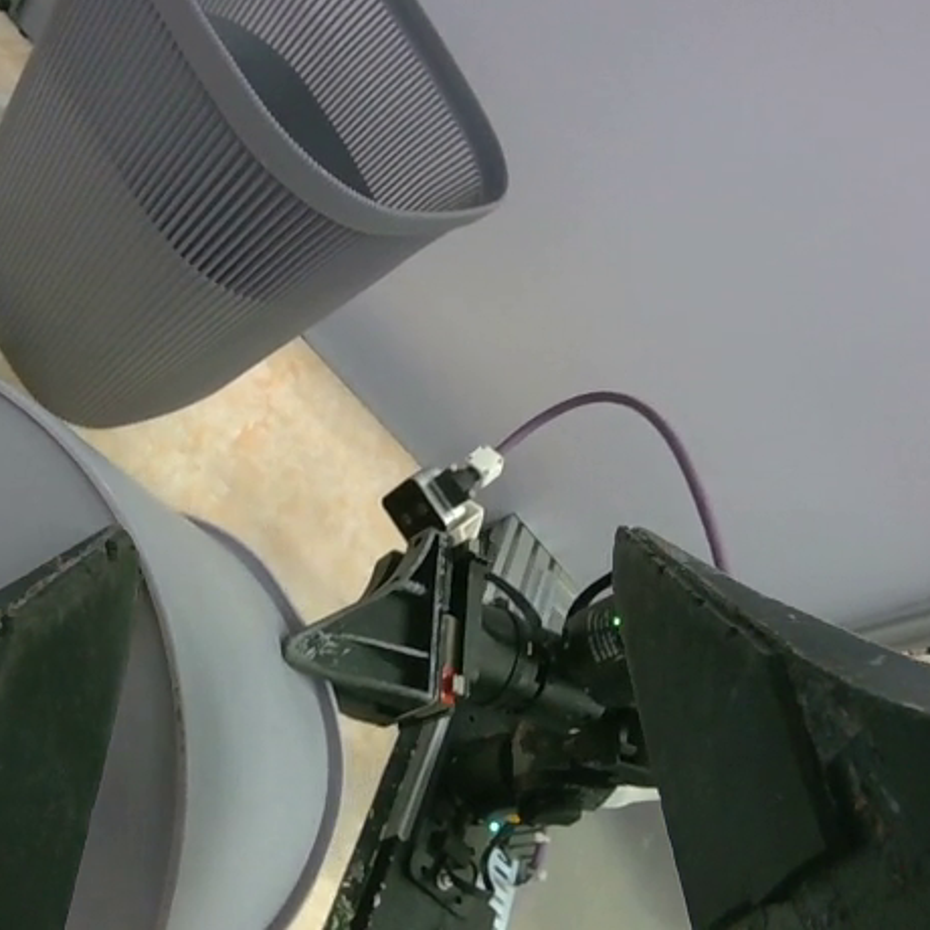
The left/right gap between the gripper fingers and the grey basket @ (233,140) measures 6.9cm to the left.
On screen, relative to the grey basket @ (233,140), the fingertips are lower.
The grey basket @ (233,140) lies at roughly 35.9cm from the camera.
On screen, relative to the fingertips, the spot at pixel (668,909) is lower.
